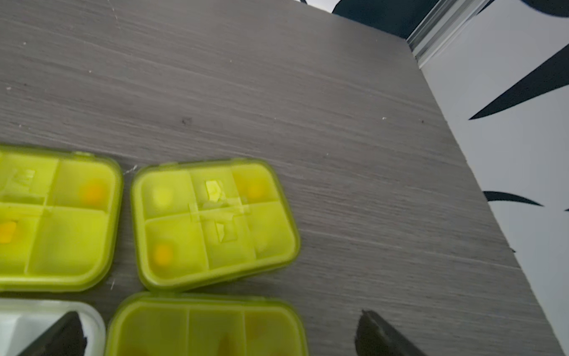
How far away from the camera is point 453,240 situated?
0.27m

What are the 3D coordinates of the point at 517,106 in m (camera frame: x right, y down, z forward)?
(0.260, -0.079, 0.381)

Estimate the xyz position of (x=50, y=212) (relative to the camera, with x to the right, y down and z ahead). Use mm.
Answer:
(-116, 16, 122)

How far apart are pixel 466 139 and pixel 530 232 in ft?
0.40

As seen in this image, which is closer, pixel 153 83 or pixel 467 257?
pixel 153 83

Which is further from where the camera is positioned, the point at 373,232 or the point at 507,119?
the point at 507,119

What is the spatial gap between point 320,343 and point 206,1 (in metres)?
0.34

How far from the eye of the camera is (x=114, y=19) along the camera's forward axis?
237 mm

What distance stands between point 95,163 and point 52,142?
0.148 feet

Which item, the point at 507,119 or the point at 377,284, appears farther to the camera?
the point at 507,119

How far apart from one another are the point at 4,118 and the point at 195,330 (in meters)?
0.17

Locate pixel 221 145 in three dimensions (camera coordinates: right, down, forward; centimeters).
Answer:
(-5.0, -2.4, 21.2)

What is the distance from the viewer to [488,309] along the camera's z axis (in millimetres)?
244

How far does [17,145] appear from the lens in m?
0.14

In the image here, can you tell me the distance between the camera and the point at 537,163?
0.36 meters

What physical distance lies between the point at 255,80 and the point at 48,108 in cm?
17.6

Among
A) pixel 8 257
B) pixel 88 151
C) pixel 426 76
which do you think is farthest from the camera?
pixel 426 76

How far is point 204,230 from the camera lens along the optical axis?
151mm

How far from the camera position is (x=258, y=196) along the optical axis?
0.18 metres

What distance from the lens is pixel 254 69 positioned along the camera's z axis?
281 millimetres

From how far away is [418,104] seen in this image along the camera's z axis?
38.1 centimetres

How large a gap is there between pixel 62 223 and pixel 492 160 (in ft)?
1.46

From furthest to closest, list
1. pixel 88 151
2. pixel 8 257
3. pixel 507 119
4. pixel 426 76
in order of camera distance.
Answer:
pixel 426 76 > pixel 507 119 > pixel 88 151 > pixel 8 257
